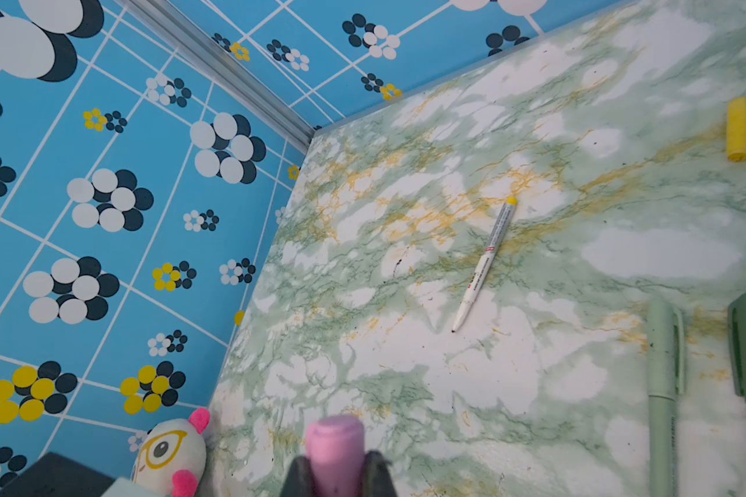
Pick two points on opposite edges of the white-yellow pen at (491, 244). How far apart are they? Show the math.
Physical size: about 12.8 cm
Edges: (453, 332), (513, 197)
Size in pixels = sqrt((513 - 453)^2 + (332 - 197)^2) = 148 px
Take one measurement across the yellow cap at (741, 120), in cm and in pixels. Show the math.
Physical size: about 4.3 cm
Edges: (740, 160), (743, 97)
Size in pixels = sqrt((743 - 740)^2 + (160 - 97)^2) = 63 px
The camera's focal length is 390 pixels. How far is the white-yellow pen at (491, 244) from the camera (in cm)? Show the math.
Distance = focal length * physical size / size in pixels = 390 * 12.8 / 148 = 33.7 cm
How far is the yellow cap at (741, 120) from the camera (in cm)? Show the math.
Distance = focal length * physical size / size in pixels = 390 * 4.3 / 63 = 26.6 cm
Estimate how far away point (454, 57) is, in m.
0.537
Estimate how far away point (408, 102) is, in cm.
56.8
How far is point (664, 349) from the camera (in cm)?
23.4
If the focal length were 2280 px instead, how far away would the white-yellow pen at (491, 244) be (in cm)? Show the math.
Distance = focal length * physical size / size in pixels = 2280 * 12.8 / 148 = 197.2 cm
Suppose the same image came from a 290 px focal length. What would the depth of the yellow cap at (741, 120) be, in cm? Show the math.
Distance = focal length * physical size / size in pixels = 290 * 4.3 / 63 = 19.8 cm
